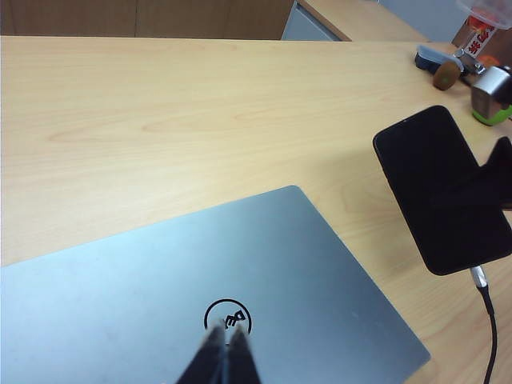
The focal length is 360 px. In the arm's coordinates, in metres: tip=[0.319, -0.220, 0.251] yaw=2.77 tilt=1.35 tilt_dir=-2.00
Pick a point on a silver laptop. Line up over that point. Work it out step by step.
Silver laptop: at (116, 310)
Going straight down, the gripper lands: below the image
Offset right in the image ≈ -0.059 m
Offset up in the image ≈ 0.102 m
Image right, in the arm's axes = (cos(yaw), sin(yaw)) = (cos(2.77), sin(2.77)) = (-0.932, 0.363)
Image up, in the arm's axes = (-sin(yaw), cos(yaw)) = (-0.363, -0.932)
Move = offset right · image right + offset up · image up = -0.059 · (-0.932, 0.363) + 0.102 · (-0.363, -0.932) = (0.018, -0.116) m
Target = tip + move = (0.319, -0.220) + (0.018, -0.116) = (0.337, -0.336) m
Distance to move = √(0.018² + (-0.116)²) = 0.117 m
Already lined up (within 0.02 m)? 0.117 ≥ 0.02, so no
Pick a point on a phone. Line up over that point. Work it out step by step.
Phone: at (424, 152)
Going straight down, the gripper lands: below the image
Offset right in the image ≈ 0.199 m
Offset up in the image ≈ 0.263 m
Image right, in the arm's axes = (cos(yaw), sin(yaw)) = (cos(2.77), sin(2.77)) = (-0.932, 0.363)
Image up, in the arm's axes = (-sin(yaw), cos(yaw)) = (-0.363, -0.932)
Move = offset right · image right + offset up · image up = 0.199 · (-0.932, 0.363) + 0.263 · (-0.363, -0.932) = (-0.281, -0.173) m
Target = tip + move = (0.319, -0.220) + (-0.281, -0.173) = (0.038, -0.393) m
Distance to move = √((-0.281)² + (-0.173)²) = 0.330 m
Already lined up (within 0.02 m)? 0.330 ≥ 0.02, so no
